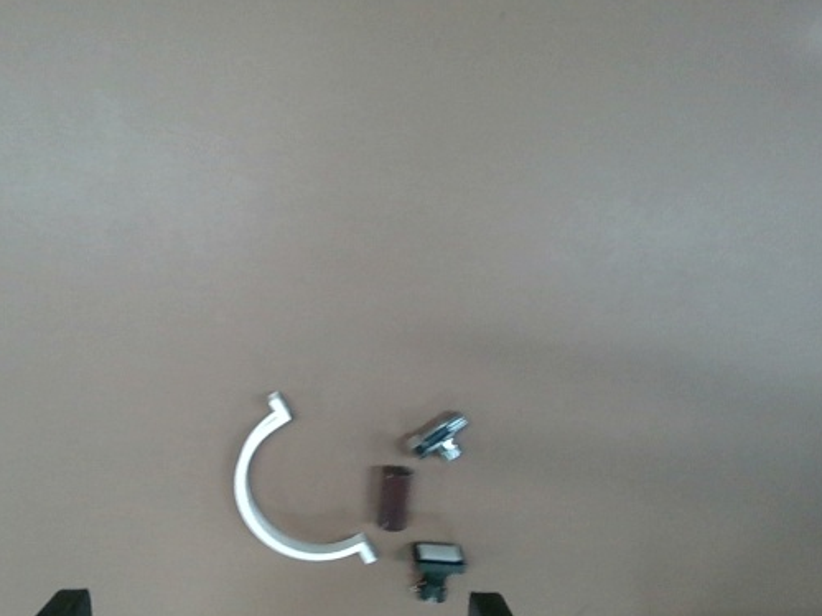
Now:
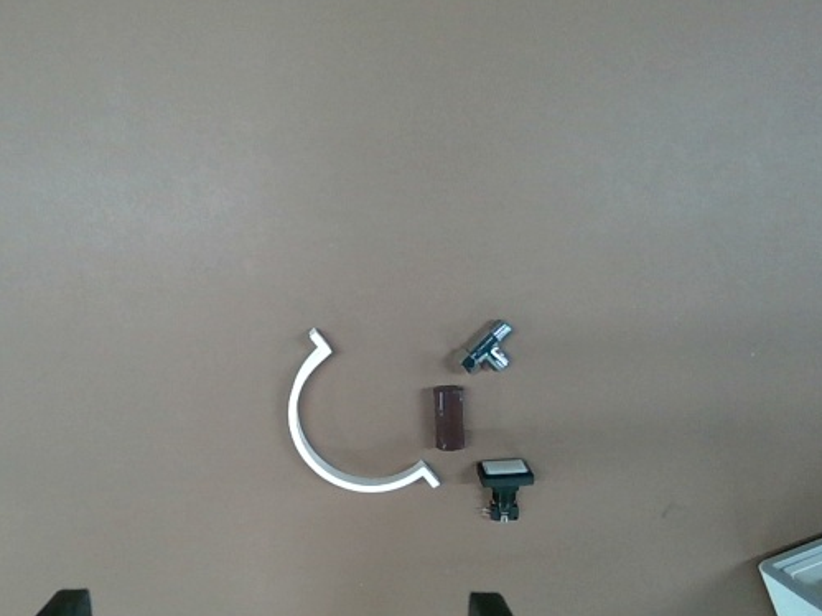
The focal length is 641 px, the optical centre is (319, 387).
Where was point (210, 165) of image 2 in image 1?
[195, 215]
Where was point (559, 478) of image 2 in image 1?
[488, 568]
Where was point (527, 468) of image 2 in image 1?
[461, 555]
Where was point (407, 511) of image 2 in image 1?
[339, 581]
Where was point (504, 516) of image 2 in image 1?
[432, 598]
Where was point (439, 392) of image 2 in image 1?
[387, 473]
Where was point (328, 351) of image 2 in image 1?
[287, 417]
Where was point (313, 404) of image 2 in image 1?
[264, 464]
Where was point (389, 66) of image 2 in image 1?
[389, 151]
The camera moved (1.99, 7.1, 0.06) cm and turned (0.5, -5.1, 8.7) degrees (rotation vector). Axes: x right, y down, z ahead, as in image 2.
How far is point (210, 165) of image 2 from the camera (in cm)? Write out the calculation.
Same point in image 1: (195, 215)
Lens distortion: small
Corrected for the turn = (195, 215) rotated by (-0.5, 5.1, -8.7) degrees = (230, 240)
Shift in y = 240 - 165 = 75 px
Pixels from centre = 240 - 387 = -147 px
Depth = (focal length * move down - pixels from centre * move ahead) / shift = (641 * 7.1 - (-147) * 0.06) / 75 = (4551.1 - (-8.82)) / 75 = 4559.92 / 75 = 60.8 cm
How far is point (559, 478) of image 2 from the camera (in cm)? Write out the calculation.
Same point in image 1: (488, 568)
Lens distortion: small
Corrected for the turn = (488, 568) rotated by (-0.5, 5.1, -8.7) degrees = (578, 547)
Shift in y = 547 - 478 = 69 px
Pixels from centre = 547 - 387 = 160 px
Depth = (focal length * move down - pixels from centre * move ahead) / shift = (641 * 7.1 - 160 * 0.06) / 69 = (4551.1 - 9.6) / 69 = 4541.5 / 69 = 65.8 cm
